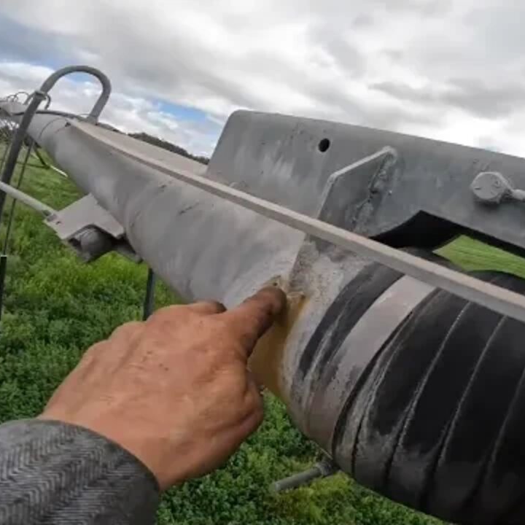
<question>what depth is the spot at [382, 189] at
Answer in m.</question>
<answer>1.701 meters</answer>
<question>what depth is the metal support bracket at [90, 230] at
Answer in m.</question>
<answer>2.382 meters</answer>
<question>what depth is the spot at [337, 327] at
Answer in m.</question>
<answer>1.594 meters</answer>
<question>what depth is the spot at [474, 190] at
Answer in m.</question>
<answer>1.609 meters</answer>
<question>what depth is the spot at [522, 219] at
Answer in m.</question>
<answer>1.588 meters</answer>
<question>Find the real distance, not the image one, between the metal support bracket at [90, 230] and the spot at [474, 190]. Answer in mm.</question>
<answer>995 millimeters</answer>
